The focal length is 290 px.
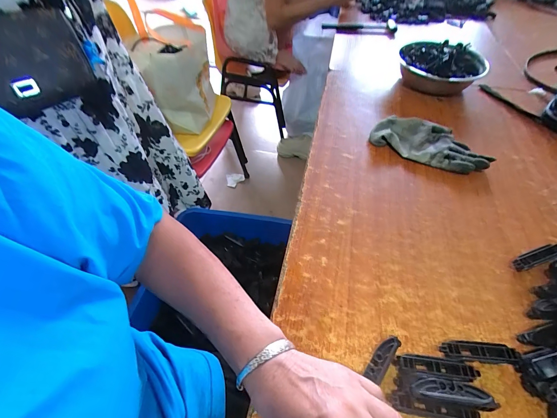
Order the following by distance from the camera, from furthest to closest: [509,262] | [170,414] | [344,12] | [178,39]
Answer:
[344,12]
[178,39]
[509,262]
[170,414]

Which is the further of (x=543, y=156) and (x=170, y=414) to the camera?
(x=543, y=156)

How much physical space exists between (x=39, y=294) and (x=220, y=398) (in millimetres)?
261

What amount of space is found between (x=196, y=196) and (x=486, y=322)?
698 mm

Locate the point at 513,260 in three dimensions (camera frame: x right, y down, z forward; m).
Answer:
(0.320, 0.070, 0.393)

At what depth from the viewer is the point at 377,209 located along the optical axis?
0.457 m

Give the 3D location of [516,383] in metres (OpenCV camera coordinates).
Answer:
(0.252, 0.185, 0.306)

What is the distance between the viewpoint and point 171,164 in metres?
0.735

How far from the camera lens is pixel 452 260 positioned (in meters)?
0.402

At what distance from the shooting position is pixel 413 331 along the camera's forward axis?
0.339m

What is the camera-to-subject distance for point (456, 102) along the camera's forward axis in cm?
67.3

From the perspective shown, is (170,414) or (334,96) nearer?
(170,414)

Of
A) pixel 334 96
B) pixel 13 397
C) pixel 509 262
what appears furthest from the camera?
pixel 334 96

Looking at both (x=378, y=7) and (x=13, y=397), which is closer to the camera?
(x=13, y=397)

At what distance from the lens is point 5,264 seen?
0.174 metres

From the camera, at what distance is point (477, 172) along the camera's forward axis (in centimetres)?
51.1

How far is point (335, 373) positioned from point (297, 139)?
4.021 feet

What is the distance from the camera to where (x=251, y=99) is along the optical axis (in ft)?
4.883

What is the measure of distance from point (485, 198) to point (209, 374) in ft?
1.649

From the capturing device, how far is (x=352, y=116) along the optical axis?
2.128 ft

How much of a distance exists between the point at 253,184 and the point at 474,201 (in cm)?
97.8

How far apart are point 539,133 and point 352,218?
501mm

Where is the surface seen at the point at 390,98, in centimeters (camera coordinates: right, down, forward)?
(26.6, -26.4, 68.9)
